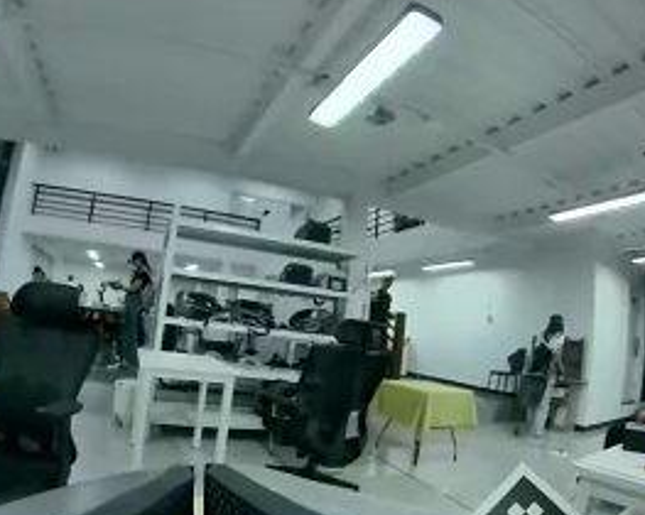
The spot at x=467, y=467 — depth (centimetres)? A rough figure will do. 355 centimetres
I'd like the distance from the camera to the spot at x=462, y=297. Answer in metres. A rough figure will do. 6.81 metres
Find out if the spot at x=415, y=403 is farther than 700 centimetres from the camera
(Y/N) N
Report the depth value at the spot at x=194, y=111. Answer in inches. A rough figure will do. 135 inches
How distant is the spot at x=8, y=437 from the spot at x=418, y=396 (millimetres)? 3318 millimetres
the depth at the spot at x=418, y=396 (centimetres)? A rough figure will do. 349 centimetres
